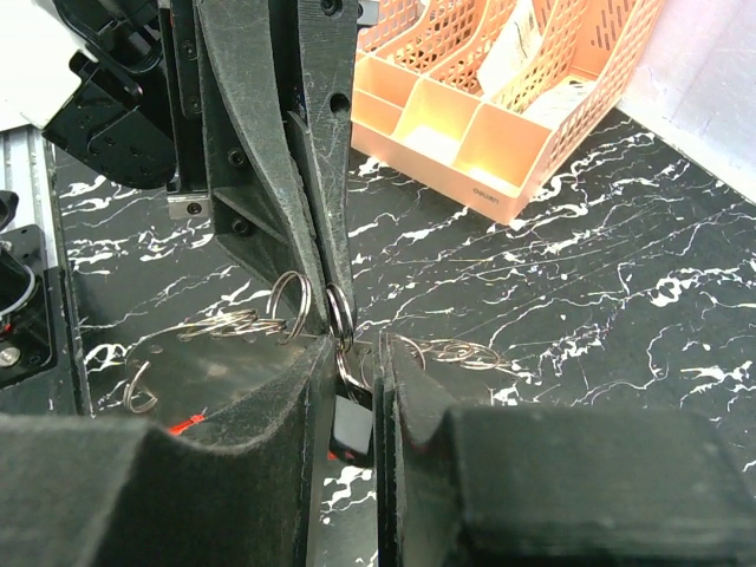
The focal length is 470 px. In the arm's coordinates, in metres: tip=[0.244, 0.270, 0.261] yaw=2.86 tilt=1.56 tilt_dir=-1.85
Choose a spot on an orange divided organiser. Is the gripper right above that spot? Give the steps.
Orange divided organiser: pixel (476, 147)
Going straight down, the gripper lands at: (374, 517)
Error right in the picture ≈ 0.116 m
Error up in the picture ≈ 0.361 m
Picture right, in the arm's axes = (cos(yaw), sin(yaw)) = (cos(2.86), sin(2.86)) = (-0.961, 0.278)
Picture up, in the arm's axes = (-sin(yaw), cos(yaw)) = (-0.278, -0.961)
Move = error right × picture right + error up × picture up = 0.116 × (-0.961, 0.278) + 0.361 × (-0.278, -0.961) = (-0.212, -0.315) m
New position = tip + move = (0.244, 0.270) + (-0.212, -0.315) = (0.032, -0.045) m
Length of the move = √((-0.212)² + (-0.315)²) = 0.380 m
Lined up (within 0.02 m)? 0.380 ≥ 0.02, so no
